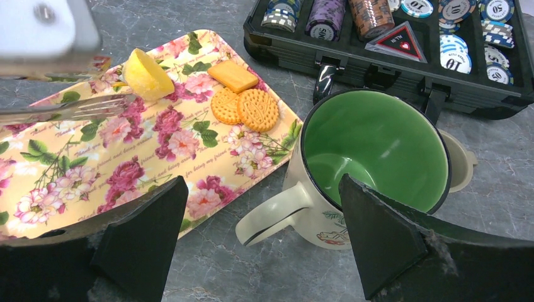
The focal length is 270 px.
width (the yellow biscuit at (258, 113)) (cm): 4.6
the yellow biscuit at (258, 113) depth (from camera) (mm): 289
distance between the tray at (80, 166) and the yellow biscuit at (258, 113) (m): 0.187
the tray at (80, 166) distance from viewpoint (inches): 10.6
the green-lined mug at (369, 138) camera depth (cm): 24.0
